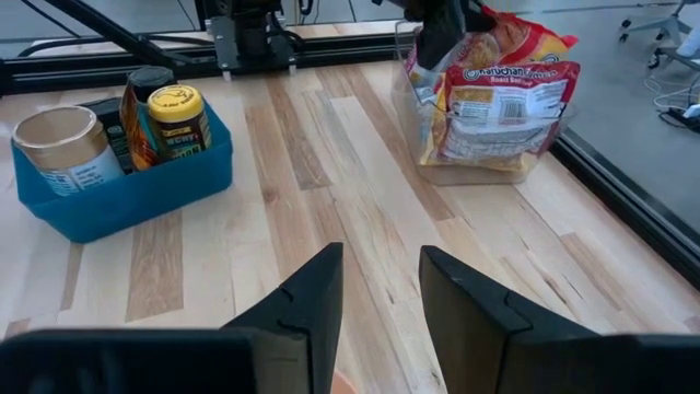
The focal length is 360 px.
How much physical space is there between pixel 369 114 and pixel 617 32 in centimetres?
412.9

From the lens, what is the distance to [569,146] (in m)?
0.490

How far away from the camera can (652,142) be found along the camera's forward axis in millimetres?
2177

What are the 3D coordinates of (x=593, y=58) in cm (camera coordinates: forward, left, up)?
(299.8, -207.0, 119.2)

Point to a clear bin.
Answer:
(421, 104)

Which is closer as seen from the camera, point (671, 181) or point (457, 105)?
point (457, 105)

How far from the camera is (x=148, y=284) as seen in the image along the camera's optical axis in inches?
12.76

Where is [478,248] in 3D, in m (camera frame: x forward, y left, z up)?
(0.379, -0.137, -0.054)

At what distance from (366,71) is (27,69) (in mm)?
517

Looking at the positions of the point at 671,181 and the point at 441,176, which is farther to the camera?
the point at 671,181

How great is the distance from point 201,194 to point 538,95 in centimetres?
37.4

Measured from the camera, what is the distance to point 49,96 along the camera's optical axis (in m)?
0.510

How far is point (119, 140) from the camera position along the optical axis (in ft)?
1.098

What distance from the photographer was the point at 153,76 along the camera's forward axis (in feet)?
1.205

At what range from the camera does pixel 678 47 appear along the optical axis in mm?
2868

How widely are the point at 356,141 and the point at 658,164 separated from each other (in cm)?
235.2

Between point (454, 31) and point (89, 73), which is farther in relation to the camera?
point (89, 73)

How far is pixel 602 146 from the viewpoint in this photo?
2.110 metres
